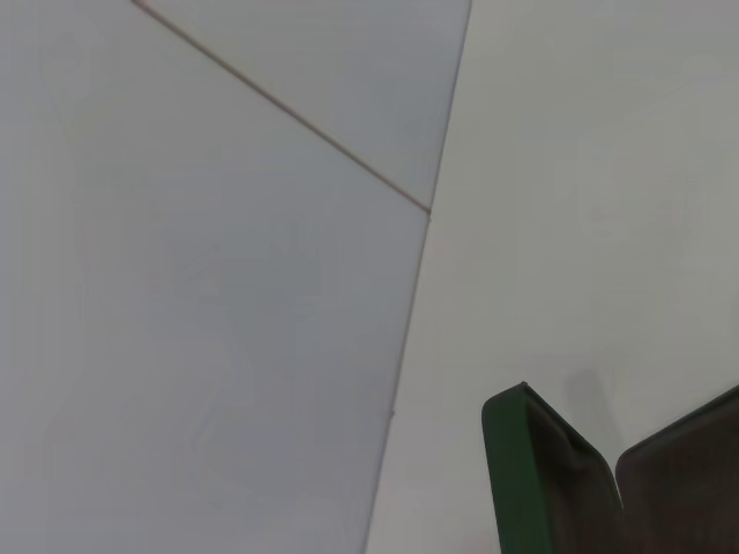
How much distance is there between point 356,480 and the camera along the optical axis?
0.383 metres

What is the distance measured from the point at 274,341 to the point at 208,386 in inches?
1.79

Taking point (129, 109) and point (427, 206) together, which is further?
point (427, 206)

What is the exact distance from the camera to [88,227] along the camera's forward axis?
1.024ft

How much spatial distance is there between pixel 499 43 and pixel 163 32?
25.0 cm

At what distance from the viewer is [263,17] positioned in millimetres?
409

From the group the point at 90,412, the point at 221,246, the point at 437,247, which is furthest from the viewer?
the point at 437,247

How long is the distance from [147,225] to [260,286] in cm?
6.6

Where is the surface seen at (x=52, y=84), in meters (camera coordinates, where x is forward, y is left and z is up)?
(0.316, 0.137, 0.087)

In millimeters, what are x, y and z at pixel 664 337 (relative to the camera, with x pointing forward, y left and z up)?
(297, -127, -24)

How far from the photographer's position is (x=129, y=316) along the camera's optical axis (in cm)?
31.5

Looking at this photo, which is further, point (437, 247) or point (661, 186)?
point (437, 247)

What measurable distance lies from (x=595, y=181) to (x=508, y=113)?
4.27 inches

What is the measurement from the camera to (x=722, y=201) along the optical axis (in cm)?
30.6

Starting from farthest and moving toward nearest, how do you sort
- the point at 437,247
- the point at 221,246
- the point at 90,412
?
the point at 437,247 > the point at 221,246 > the point at 90,412

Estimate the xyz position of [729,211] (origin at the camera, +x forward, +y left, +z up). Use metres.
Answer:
(0.301, -0.156, 0.029)

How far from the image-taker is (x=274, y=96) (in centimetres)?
40.2

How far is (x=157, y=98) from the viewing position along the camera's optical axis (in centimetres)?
35.0

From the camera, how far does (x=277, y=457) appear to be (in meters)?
0.352

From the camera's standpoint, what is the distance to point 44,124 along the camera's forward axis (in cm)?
30.9

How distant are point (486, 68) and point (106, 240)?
30.5 centimetres

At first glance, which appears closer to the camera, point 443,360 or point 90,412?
point 90,412

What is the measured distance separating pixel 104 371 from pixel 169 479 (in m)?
0.056
